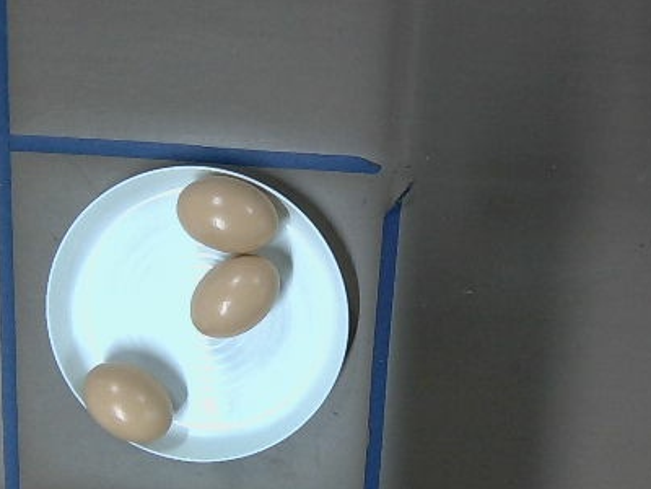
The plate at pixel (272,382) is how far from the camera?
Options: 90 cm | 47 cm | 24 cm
47 cm
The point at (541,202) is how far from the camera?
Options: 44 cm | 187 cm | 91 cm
44 cm
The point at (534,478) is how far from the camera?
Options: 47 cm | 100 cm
47 cm
